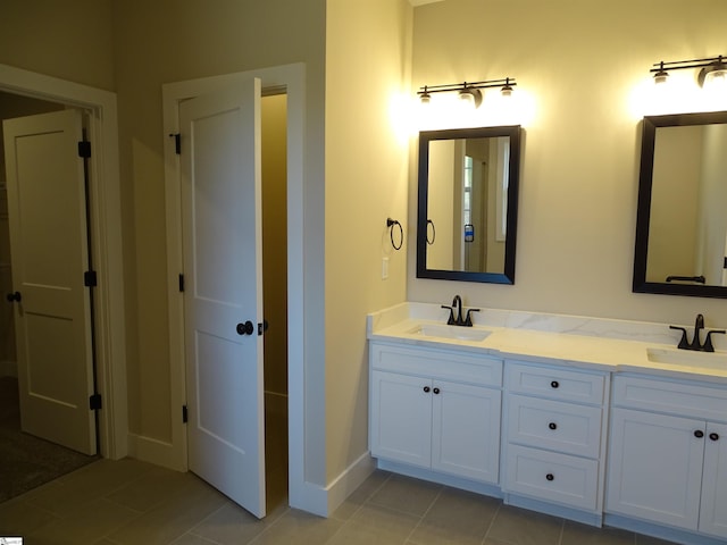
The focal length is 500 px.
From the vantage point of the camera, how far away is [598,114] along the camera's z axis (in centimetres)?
271

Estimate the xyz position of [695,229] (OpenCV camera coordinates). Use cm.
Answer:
(168, -22, 254)

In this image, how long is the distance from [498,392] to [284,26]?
6.72 feet

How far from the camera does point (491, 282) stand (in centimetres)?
302

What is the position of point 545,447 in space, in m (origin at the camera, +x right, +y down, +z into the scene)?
(0.88, 0.85, 2.44)

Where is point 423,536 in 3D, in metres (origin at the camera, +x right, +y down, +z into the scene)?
(0.28, 1.22, 2.33)

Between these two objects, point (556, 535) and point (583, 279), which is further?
point (583, 279)

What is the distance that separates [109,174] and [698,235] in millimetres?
3171

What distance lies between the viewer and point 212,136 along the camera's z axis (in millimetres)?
2477

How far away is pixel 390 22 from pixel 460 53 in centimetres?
47

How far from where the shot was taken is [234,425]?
2.50 meters

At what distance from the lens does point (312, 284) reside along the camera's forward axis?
2379mm

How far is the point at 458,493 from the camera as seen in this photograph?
271 cm

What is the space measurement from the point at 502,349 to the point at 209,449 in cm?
163

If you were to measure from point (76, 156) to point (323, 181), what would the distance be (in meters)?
1.57

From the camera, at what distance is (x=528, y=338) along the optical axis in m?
2.73

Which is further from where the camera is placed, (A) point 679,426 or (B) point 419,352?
(B) point 419,352

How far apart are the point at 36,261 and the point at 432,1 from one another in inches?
116

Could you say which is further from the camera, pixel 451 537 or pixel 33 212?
pixel 33 212

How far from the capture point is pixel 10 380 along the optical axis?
172 inches

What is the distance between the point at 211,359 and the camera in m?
2.62
